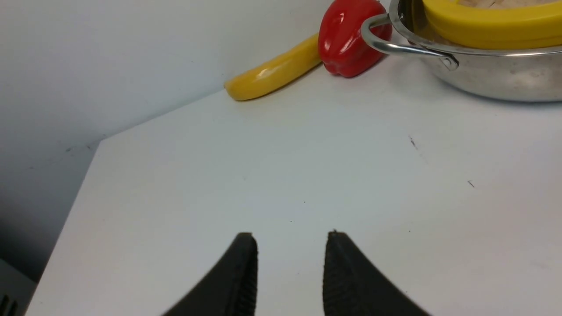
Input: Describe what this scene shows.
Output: A mostly bare white tabletop is seen from above, with two dark gripper fingers at the bottom edge. Near the far edge are a long yellow object, what looks like a red bell pepper, and a silver metal container with handles and something yellow in it. A plain grey surface lies beyond the table.
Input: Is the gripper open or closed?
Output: It is open.
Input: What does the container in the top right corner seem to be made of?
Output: It seems to be made of shiny metal.
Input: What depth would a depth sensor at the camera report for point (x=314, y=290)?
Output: Around 256 mm.
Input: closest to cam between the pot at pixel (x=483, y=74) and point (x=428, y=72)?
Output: The pot at pixel (x=483, y=74) is nearer.
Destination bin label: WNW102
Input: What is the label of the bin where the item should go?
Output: The item should go in the bin labelled WNW102.
